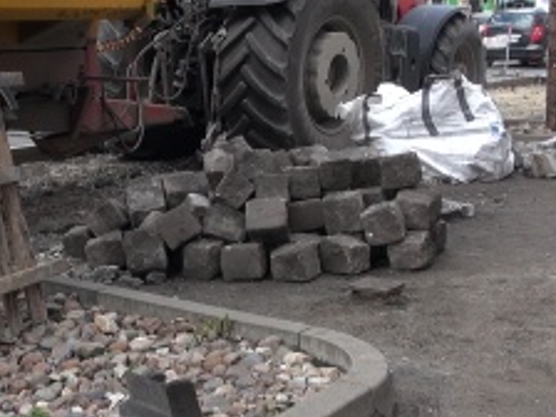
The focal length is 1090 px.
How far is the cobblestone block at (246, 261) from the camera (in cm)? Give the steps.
Endpoints: (219, 261), (267, 261)
Real size ≈ 24.1 cm
Apparent size = 267 - 219 = 48 px
Depth = focal length × real size / apparent size = 1090 × 24.1 / 48 = 547.3 cm
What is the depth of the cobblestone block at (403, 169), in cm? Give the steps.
Endpoints: (380, 171), (422, 171)
Real size ≈ 23.6 cm
Apparent size = 422 - 380 = 42 px
Depth = focal length × real size / apparent size = 1090 × 23.6 / 42 = 612.5 cm
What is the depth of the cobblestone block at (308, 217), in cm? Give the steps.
Endpoints: (288, 215), (323, 215)
Real size ≈ 18.7 cm
Apparent size = 323 - 288 = 35 px
Depth = focal length × real size / apparent size = 1090 × 18.7 / 35 = 582.4 cm
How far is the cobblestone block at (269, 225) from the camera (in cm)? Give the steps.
Endpoints: (268, 197), (268, 248)
Real size ≈ 26.2 cm
Apparent size = 248 - 197 = 51 px
Depth = focal length × real size / apparent size = 1090 × 26.2 / 51 = 560.0 cm
